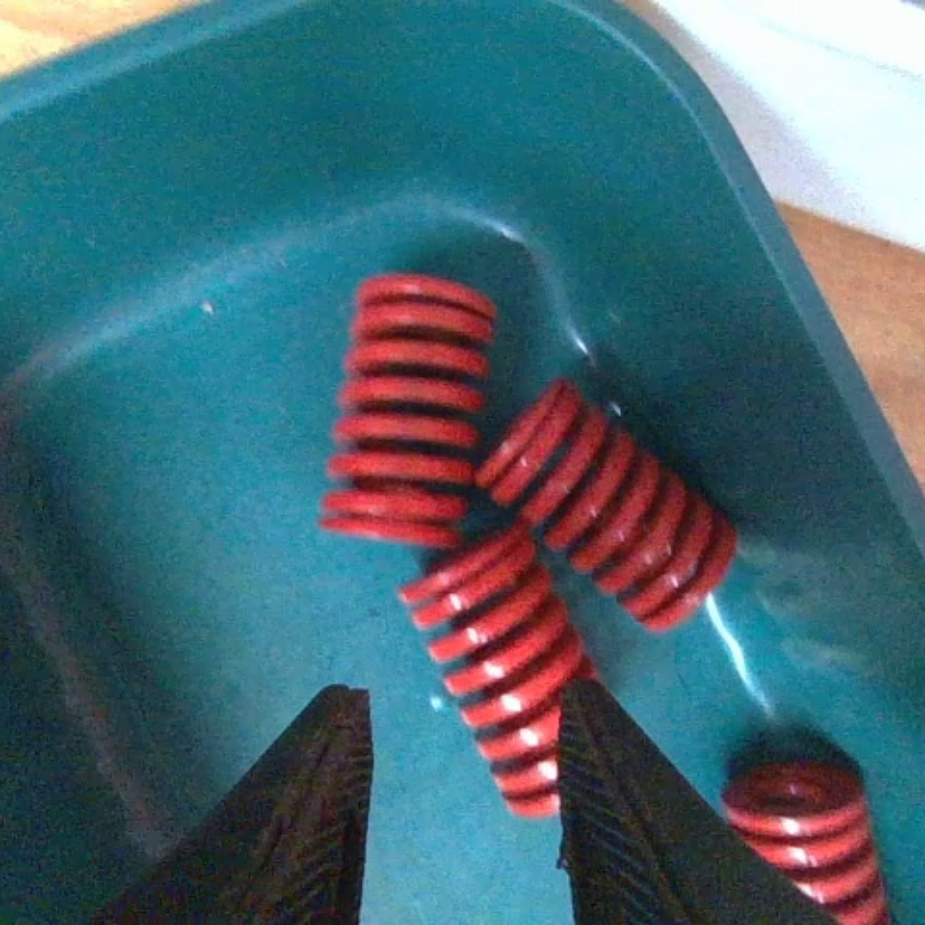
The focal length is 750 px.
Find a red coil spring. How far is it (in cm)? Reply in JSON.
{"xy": [421, 328], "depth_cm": 14.8}
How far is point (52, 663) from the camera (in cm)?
15.5
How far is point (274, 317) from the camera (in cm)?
16.6
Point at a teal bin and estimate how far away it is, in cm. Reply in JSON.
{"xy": [112, 249], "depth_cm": 14.3}
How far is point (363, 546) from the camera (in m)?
0.17
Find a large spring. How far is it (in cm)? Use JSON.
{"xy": [511, 644], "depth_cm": 14.4}
